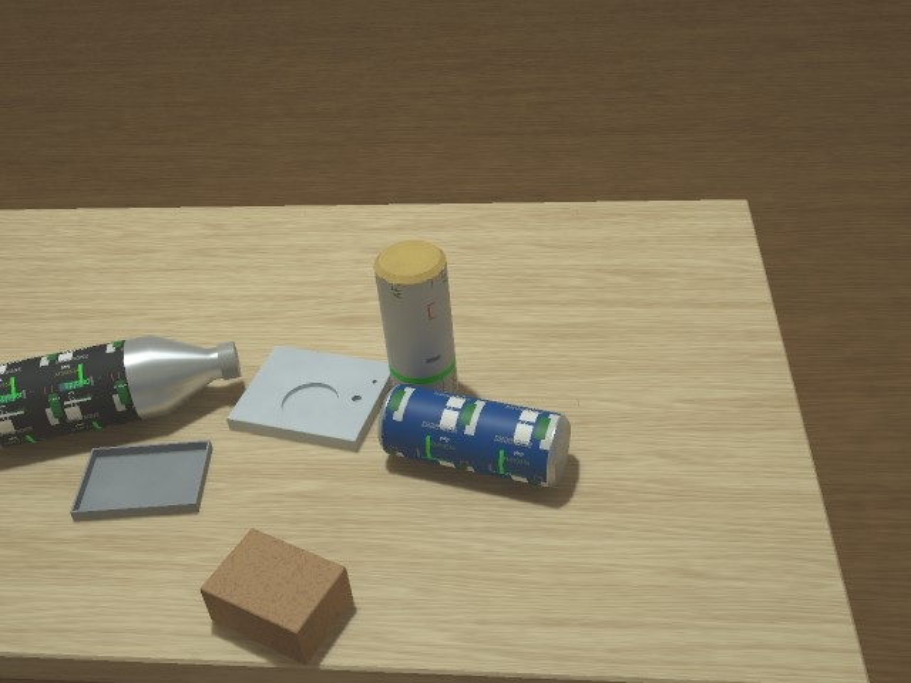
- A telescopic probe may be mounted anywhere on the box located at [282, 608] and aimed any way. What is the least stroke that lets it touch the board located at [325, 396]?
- Roughly 11.3 cm.
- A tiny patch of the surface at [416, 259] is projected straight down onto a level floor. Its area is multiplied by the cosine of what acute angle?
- Roughly 0 degrees.
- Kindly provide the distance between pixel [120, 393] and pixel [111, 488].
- Roughly 7.3 cm.
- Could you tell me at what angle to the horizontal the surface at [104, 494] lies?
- Roughly 0 degrees.
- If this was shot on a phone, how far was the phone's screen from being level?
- Roughly 50 degrees.
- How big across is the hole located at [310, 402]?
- Roughly 4.6 cm.
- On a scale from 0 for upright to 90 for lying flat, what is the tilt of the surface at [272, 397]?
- Roughly 90 degrees.
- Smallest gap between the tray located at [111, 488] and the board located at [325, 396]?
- Roughly 2.3 cm.
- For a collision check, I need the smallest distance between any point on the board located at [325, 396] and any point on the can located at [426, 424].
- Roughly 2.4 cm.
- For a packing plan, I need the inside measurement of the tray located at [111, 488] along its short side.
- Roughly 6.2 cm.
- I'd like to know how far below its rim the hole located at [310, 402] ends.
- Roughly 0.4 cm.
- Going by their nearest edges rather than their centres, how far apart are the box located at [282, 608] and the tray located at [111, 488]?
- Roughly 7.1 cm.
